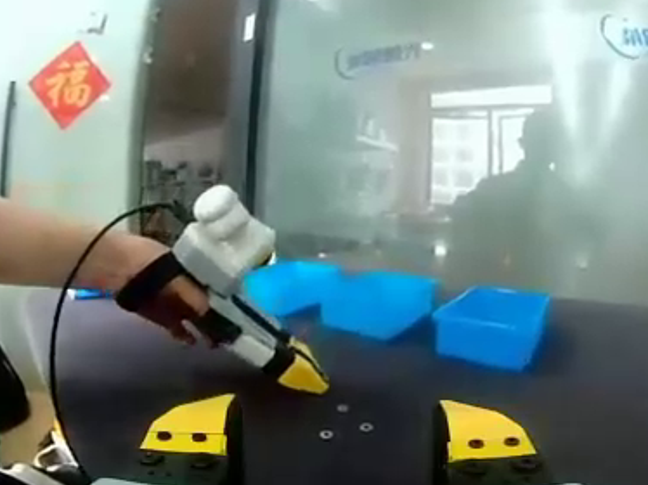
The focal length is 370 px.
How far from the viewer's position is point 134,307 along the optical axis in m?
0.284

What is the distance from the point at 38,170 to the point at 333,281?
155.7 centimetres

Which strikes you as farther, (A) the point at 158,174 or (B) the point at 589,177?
(A) the point at 158,174

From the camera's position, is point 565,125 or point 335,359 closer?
point 335,359

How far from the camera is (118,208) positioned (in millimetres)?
1637

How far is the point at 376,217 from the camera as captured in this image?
0.845m

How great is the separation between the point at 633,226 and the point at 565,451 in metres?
0.523

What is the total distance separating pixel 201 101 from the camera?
135.3 centimetres

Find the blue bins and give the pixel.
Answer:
(487, 321)

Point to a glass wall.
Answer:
[536,99]

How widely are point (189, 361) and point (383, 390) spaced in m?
0.210

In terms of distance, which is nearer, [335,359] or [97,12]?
[335,359]

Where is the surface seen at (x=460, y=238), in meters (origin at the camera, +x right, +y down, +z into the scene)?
(0.280, -0.008, 0.724)

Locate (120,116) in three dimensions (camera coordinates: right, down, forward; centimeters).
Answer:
(-102.4, -61.5, 155.8)

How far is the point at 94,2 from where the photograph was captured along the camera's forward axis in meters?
1.279

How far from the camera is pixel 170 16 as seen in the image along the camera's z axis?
148.0 cm

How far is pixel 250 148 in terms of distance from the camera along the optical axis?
3.430 feet

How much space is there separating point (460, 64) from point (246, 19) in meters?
0.714

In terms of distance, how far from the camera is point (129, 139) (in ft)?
5.304
